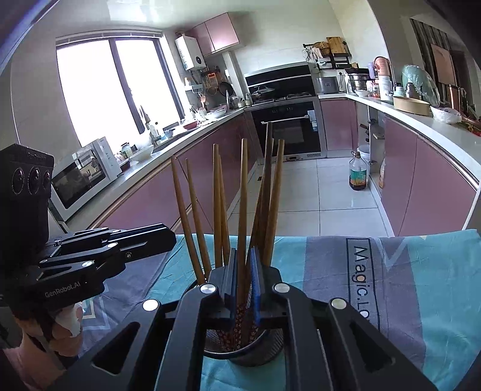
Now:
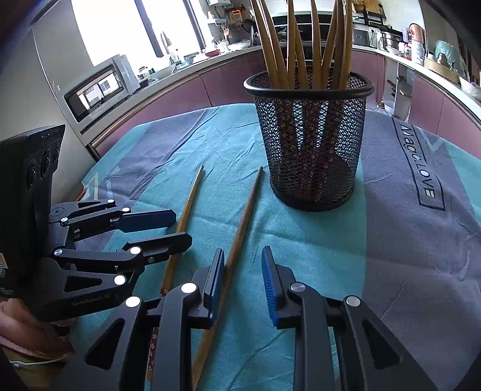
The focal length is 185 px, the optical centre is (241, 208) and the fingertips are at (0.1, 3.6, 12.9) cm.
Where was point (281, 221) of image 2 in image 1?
[225, 372]
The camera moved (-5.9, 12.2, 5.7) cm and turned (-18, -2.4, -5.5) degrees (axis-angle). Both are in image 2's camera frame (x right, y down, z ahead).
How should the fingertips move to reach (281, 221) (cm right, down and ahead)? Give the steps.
In image 1: (225, 372)
Lens distortion: too large to triangulate
Estimated depth: about 14.5 cm
Right of the camera = (x - centre x) * depth / focal length = (281 - 241) * 14.5 / 185 = 3.1 cm
Down from the camera = (y - centre y) * depth / focal length = (221 - 208) * 14.5 / 185 = 1.0 cm
Offset = (right, down, depth) - fingertips = (3.1, 1.0, 14.5) - (0.1, 3.6, 12.9) = (3.0, -2.6, 1.6) cm
Is that point where the fingertips would close? no
